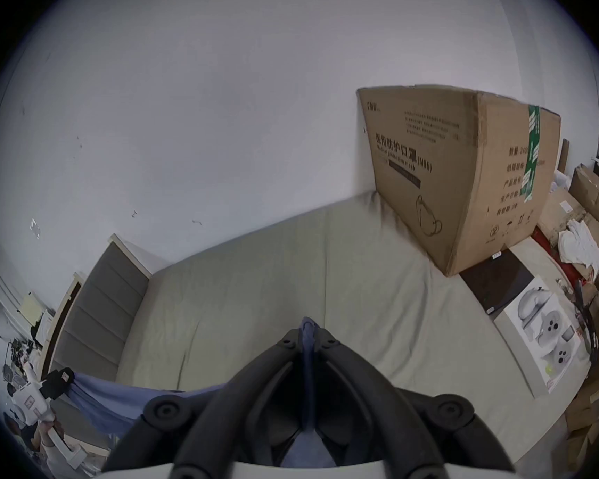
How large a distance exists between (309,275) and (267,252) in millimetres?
251

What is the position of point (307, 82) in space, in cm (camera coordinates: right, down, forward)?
(2.6, -62.4, 62.7)

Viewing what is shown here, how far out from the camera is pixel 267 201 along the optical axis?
93.6cm

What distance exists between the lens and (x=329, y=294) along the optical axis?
0.577 meters

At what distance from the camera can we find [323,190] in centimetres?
93.6

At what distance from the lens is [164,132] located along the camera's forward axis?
2.142 ft

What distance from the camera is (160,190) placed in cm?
80.8

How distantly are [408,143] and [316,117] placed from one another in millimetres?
410

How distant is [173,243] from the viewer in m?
1.000

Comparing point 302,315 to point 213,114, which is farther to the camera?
point 213,114

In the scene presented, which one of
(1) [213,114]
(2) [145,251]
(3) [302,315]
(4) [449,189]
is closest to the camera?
(4) [449,189]

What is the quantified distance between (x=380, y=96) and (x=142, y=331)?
141.3 cm

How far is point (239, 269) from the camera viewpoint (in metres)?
0.803

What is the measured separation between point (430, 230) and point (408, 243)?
0.105m

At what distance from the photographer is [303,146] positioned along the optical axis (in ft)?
2.623

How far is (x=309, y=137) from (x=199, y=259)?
825mm

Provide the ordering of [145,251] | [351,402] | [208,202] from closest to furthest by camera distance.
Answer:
[351,402] → [208,202] → [145,251]

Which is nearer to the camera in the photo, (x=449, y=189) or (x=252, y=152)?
(x=449, y=189)

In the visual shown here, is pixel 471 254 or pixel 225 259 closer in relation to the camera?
pixel 471 254

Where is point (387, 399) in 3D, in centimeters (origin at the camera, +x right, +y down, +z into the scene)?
(2.8, 5.1, 4.5)

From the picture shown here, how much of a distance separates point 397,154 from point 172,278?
1.212 meters

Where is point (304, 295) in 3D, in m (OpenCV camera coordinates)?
(0.015, 0.175, 0.606)

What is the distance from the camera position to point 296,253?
767 mm
